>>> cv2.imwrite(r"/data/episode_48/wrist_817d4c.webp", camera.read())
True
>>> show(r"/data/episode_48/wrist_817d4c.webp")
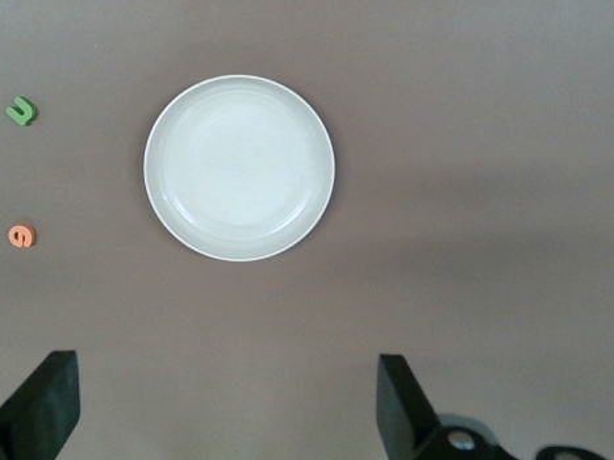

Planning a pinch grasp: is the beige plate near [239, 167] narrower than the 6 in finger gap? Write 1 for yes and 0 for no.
0
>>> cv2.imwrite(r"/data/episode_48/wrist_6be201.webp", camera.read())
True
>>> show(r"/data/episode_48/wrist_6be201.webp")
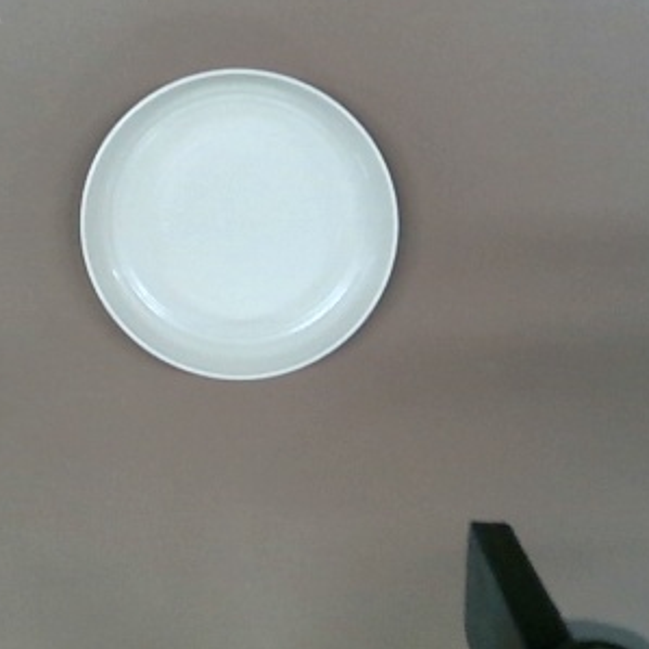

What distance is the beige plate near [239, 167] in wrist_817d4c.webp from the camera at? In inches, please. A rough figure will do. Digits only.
22
